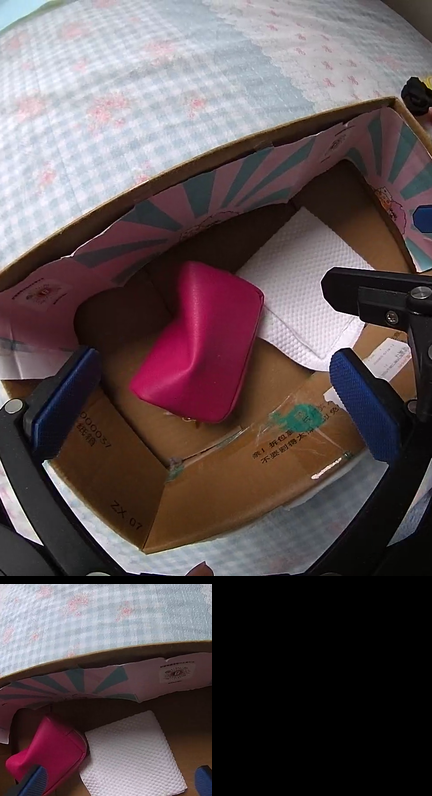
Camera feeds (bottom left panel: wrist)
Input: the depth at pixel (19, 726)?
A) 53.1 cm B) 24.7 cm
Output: B) 24.7 cm
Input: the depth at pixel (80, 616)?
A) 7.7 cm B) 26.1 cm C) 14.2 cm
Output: B) 26.1 cm
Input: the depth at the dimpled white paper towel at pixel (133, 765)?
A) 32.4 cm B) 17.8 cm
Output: B) 17.8 cm
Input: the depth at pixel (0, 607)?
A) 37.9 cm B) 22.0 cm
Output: A) 37.9 cm
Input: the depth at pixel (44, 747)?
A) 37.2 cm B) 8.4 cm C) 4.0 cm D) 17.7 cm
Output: D) 17.7 cm
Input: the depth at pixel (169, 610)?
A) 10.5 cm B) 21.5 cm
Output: B) 21.5 cm
